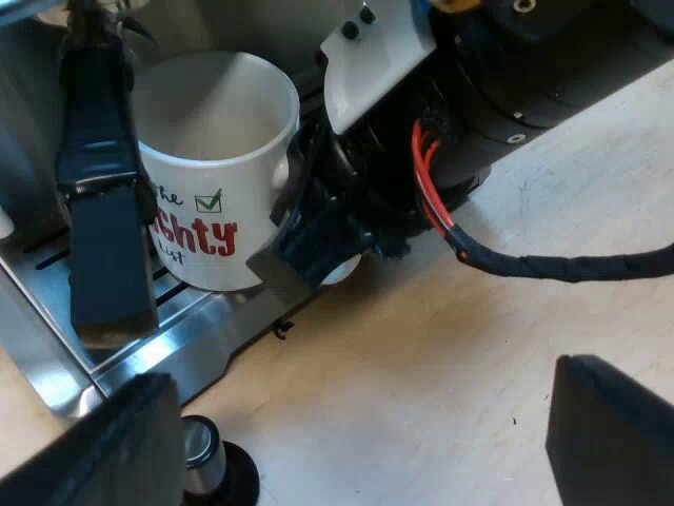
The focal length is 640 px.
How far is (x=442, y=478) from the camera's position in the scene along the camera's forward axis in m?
0.340

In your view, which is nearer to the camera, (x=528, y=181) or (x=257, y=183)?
(x=257, y=183)

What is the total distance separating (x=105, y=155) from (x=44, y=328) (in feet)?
0.544

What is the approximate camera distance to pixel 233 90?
0.321m

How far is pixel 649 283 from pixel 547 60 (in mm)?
297

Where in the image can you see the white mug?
(216, 159)

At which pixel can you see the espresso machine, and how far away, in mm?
(41,348), 322 mm

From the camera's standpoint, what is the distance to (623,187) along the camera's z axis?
1.580ft

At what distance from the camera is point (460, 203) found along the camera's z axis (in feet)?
1.529

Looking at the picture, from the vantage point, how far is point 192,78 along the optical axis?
31.4cm

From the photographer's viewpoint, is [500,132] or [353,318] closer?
[500,132]

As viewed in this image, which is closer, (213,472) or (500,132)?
(500,132)

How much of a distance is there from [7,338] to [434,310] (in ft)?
0.794

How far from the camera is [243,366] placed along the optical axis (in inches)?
14.93

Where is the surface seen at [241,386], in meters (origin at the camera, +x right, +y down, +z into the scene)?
(-0.060, 0.068, 0.371)

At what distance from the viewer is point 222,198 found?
285 millimetres

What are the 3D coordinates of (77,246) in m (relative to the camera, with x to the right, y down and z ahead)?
(-0.075, -0.006, 0.180)

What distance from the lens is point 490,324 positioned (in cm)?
40.2

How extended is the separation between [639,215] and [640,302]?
3.13 inches
